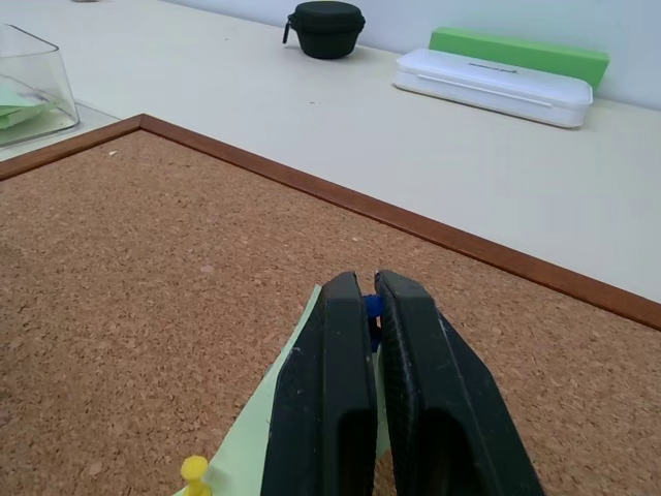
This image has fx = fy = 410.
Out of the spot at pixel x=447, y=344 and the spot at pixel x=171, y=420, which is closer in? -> the spot at pixel x=447, y=344
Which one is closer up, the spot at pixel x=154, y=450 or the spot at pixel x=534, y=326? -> the spot at pixel x=154, y=450
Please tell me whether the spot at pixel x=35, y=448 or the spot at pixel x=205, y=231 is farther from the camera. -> the spot at pixel x=205, y=231
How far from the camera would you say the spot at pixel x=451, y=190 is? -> 25.0cm
